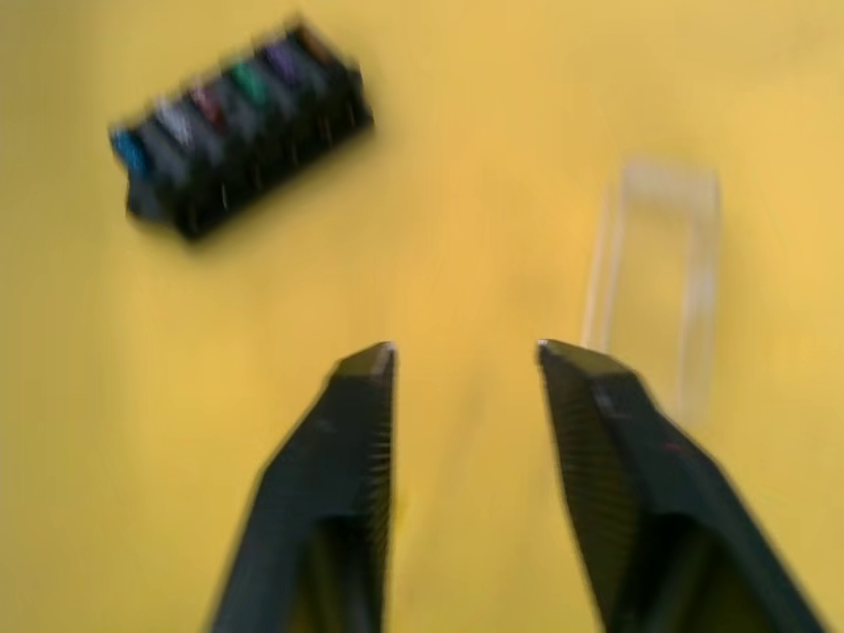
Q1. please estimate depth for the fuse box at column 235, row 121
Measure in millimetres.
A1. Its depth is about 185 mm.

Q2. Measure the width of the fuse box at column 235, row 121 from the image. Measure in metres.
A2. I'd put it at 0.048 m.

